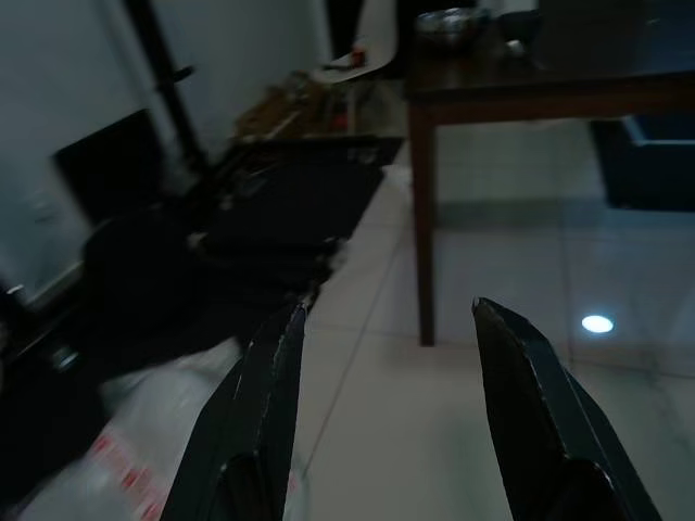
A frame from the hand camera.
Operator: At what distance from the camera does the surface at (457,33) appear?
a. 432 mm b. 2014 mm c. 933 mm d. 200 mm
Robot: c
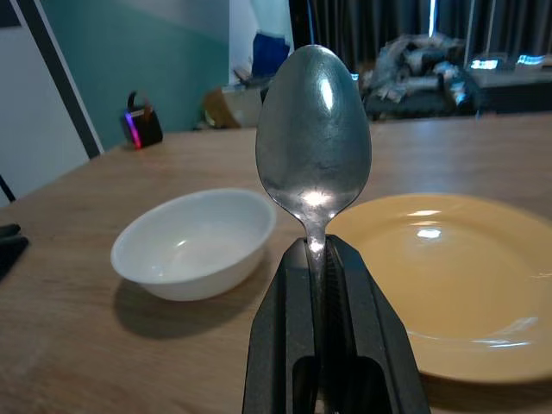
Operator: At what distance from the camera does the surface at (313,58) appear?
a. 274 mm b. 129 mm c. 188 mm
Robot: b
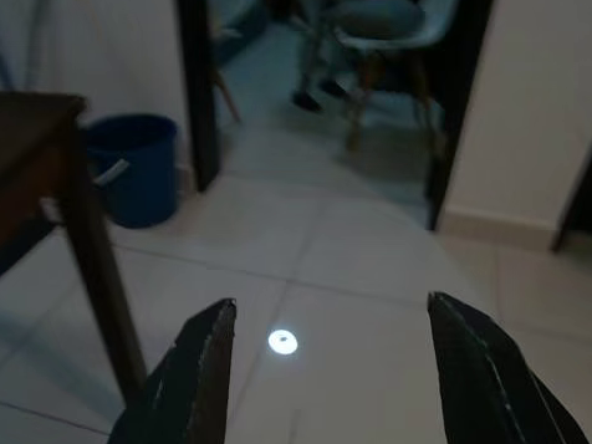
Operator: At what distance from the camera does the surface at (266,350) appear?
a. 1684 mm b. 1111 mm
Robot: b
